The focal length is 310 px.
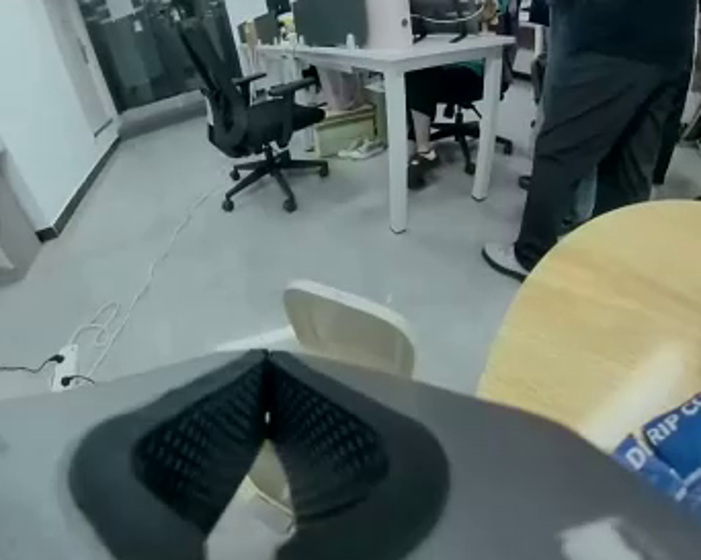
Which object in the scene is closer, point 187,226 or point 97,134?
point 187,226

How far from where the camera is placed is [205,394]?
78 mm

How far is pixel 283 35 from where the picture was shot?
1612 mm

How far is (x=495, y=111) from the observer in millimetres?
1204

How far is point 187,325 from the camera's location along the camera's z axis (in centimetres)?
109.5

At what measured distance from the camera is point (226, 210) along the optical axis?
1602mm

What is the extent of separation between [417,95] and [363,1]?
1.997 ft

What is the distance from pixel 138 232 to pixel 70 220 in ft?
2.688

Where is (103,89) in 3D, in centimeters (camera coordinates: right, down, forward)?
(-302.5, -229.2, 254.2)

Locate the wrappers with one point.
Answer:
[699, 450]

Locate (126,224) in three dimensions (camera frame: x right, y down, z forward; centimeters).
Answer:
(-138.9, -29.1, 158.3)

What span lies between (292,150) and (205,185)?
2.272ft

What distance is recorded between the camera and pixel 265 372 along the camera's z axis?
107 mm

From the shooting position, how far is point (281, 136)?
4.441 ft

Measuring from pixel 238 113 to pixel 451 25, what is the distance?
3.234 ft

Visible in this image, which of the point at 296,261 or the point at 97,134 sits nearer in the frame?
the point at 296,261

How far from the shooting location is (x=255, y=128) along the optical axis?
128.2cm

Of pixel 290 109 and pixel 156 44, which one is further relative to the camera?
pixel 156 44
